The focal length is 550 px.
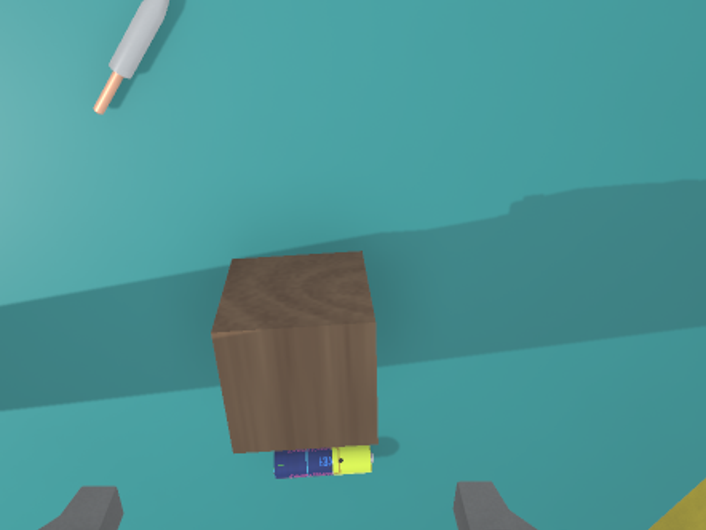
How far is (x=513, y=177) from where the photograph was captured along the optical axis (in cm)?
23.1

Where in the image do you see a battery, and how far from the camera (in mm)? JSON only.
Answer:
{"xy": [323, 462], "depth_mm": 281}

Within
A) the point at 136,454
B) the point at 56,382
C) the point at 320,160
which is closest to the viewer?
the point at 320,160

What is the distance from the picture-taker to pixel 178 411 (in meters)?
0.276

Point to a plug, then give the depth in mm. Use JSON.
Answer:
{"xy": [134, 43], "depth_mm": 190}

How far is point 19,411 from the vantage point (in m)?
0.269

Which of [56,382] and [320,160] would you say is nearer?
[320,160]

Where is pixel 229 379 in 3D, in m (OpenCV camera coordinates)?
(-0.045, 0.041, 0.198)

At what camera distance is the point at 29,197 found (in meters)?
0.220

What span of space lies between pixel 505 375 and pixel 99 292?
19.7 cm

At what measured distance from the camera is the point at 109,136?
0.212 meters

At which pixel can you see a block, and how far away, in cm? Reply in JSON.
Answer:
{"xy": [297, 353], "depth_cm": 19.5}

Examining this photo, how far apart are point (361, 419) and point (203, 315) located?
0.295 feet

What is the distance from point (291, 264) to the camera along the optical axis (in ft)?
0.764

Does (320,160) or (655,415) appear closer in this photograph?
(320,160)

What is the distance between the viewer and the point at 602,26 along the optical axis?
207 mm

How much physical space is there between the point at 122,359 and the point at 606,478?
27.0 cm

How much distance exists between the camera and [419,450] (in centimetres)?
29.9

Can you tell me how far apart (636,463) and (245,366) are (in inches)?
9.46

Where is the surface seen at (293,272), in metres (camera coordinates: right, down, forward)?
(-0.025, 0.003, 0.226)
